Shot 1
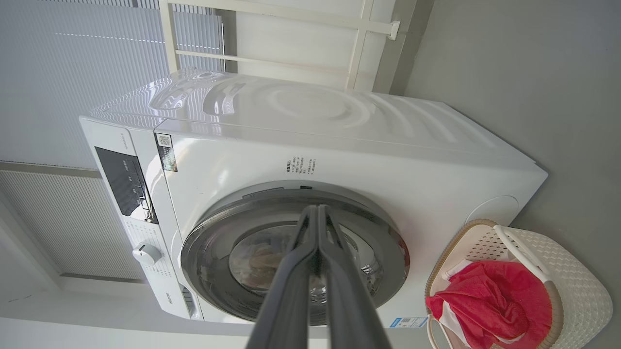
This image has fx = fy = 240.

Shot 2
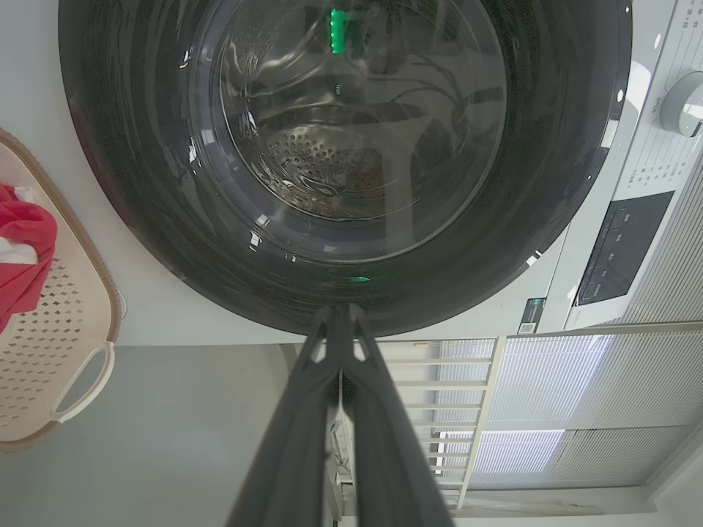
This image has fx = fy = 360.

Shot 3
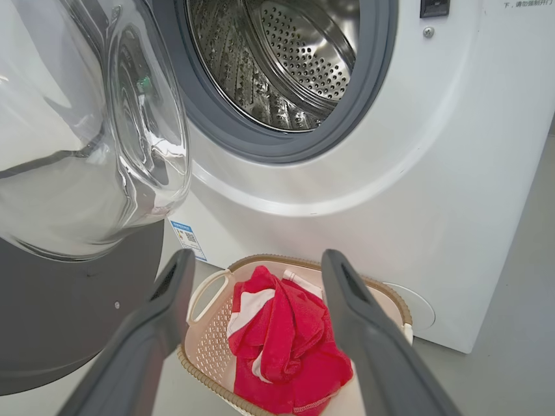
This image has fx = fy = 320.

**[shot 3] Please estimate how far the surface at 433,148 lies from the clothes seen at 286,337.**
26.7 centimetres

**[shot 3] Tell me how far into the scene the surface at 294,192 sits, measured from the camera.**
45.7 centimetres

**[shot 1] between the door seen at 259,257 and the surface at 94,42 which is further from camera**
The surface at 94,42

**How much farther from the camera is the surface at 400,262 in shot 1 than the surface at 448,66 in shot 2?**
14.1 centimetres

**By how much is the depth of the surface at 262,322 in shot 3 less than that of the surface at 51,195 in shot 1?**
104.6 centimetres

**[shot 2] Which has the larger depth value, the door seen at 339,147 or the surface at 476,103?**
The door seen at 339,147

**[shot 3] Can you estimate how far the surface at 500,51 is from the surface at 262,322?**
35.2 centimetres

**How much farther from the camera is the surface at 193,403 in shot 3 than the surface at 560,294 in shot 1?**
20.2 centimetres

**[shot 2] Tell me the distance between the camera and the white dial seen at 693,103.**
31.3 centimetres

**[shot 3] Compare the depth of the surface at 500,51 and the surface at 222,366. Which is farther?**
The surface at 222,366

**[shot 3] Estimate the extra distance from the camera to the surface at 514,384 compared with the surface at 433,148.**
13.0 centimetres

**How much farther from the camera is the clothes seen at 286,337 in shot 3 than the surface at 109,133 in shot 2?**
8.3 centimetres

